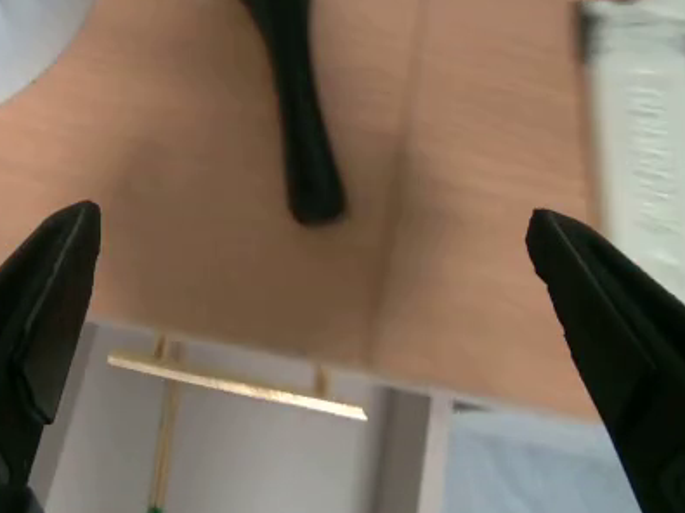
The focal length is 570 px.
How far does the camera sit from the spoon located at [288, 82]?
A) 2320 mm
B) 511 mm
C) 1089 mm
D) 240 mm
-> D
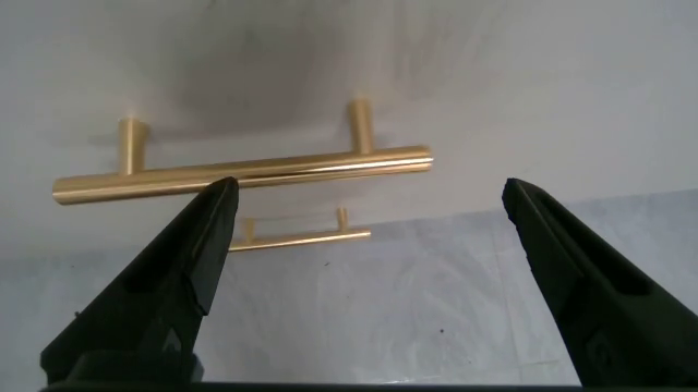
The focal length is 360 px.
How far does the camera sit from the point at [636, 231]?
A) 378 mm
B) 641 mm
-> B
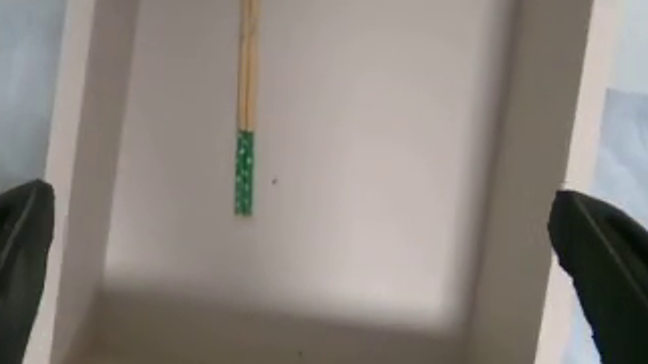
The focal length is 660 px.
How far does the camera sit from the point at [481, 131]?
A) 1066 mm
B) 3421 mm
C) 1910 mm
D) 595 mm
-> D
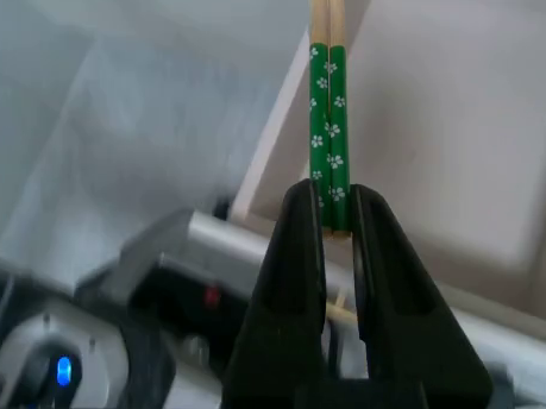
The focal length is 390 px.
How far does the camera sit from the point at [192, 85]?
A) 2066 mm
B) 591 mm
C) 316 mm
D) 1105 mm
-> D
